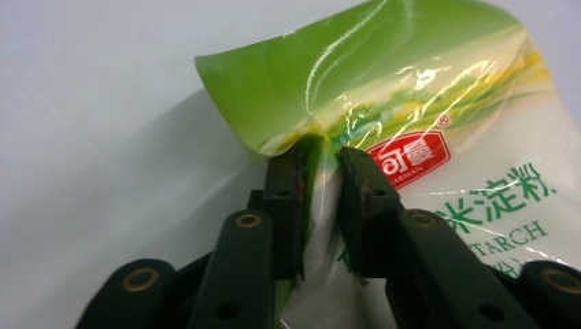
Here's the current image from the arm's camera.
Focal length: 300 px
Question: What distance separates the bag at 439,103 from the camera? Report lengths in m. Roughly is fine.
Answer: 0.10 m

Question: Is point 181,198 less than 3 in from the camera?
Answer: no

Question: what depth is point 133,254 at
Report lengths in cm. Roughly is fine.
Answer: 10 cm

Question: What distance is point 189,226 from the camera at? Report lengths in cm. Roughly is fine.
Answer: 11 cm

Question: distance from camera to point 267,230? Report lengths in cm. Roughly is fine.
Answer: 7 cm

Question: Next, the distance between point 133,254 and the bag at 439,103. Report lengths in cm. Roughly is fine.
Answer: 12 cm

